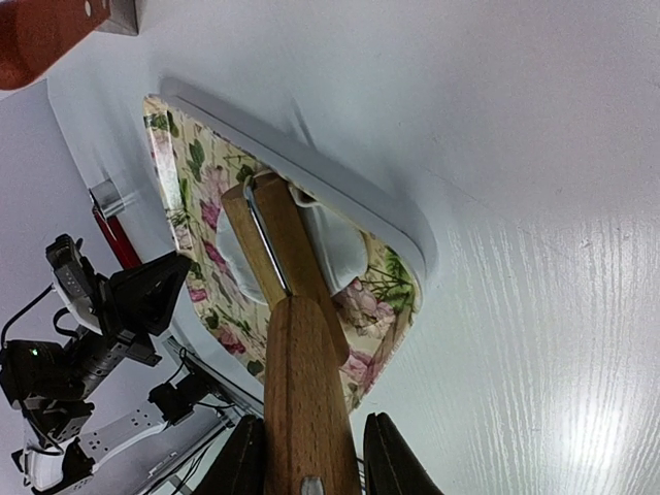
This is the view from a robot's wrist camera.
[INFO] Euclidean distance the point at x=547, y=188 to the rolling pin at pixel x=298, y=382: 9.4 centimeters
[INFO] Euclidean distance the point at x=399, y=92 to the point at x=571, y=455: 19.1 centimeters
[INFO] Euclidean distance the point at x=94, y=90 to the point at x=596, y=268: 45.5 centimeters
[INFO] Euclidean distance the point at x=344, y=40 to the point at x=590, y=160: 8.6 centimeters
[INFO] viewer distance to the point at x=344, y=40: 10.7 centimeters
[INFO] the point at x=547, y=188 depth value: 8.9 centimeters
